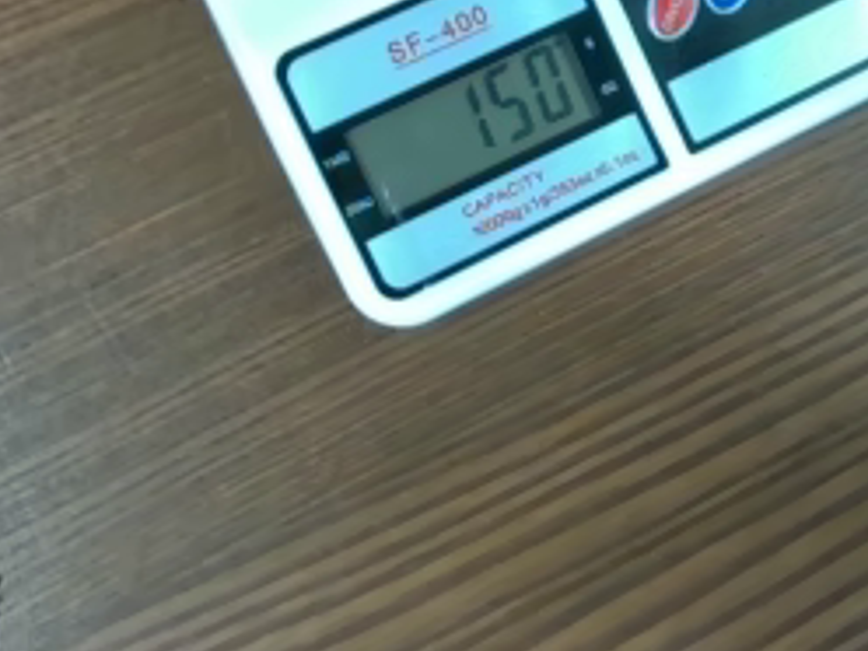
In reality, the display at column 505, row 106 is 21 millimetres wide.
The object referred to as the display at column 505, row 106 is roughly 51 millimetres long.
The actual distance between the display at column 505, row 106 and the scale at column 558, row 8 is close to 24 millimetres.
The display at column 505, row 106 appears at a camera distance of 241 millimetres.
